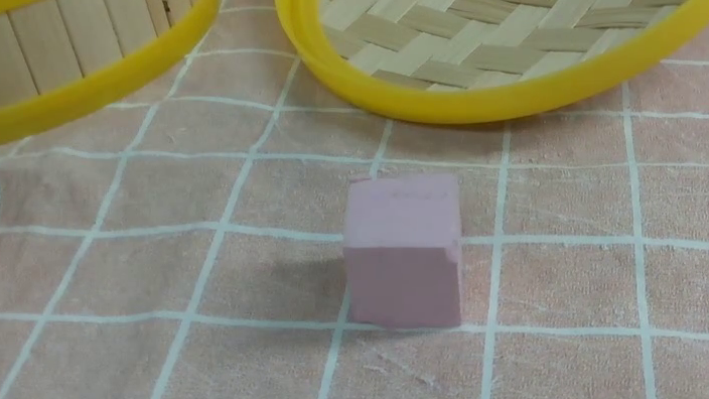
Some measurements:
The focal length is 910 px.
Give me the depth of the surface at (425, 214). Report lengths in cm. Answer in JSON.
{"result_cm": 27.6}

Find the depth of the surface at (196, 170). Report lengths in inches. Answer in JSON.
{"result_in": 14.3}

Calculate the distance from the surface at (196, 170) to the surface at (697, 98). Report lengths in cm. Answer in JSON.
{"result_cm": 20.3}

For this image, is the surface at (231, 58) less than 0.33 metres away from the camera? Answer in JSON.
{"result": false}

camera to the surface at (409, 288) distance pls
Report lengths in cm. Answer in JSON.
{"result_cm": 27.7}

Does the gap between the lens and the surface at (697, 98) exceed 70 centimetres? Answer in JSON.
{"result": false}

